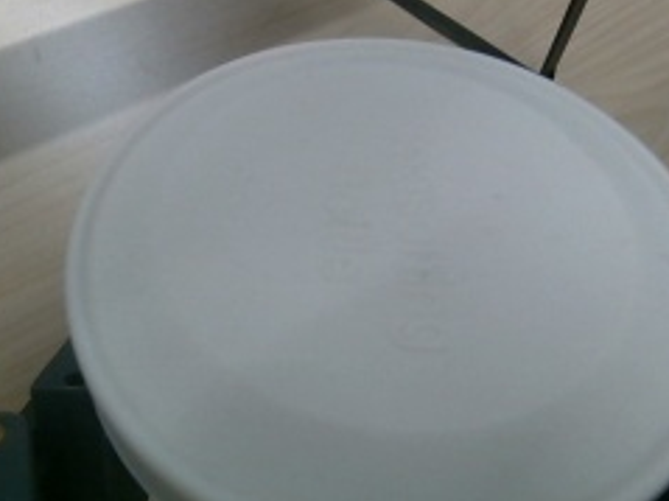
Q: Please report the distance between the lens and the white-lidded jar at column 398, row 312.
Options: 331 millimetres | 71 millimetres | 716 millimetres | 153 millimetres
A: 71 millimetres
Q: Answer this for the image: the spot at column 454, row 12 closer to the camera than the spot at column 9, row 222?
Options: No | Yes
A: No
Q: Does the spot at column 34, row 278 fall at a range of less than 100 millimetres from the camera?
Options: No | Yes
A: No
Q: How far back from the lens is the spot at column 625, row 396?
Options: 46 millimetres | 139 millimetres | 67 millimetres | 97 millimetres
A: 67 millimetres
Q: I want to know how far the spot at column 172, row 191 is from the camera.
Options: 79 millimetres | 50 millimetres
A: 79 millimetres
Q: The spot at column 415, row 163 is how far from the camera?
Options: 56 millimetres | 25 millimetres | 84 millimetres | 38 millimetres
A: 84 millimetres
